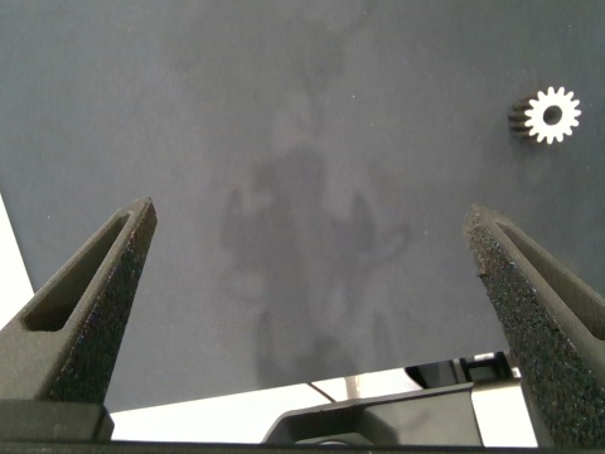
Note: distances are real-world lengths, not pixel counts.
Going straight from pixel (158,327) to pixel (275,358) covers 11.5 cm.
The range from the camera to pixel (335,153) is 35.4 cm.
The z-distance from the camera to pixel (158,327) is 37.8 cm.
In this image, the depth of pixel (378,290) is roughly 37.9 cm.
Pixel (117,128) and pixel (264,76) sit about 13.3 cm from each other.
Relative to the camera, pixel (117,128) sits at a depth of 34.1 cm.
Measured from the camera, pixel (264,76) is 33.9 cm away.
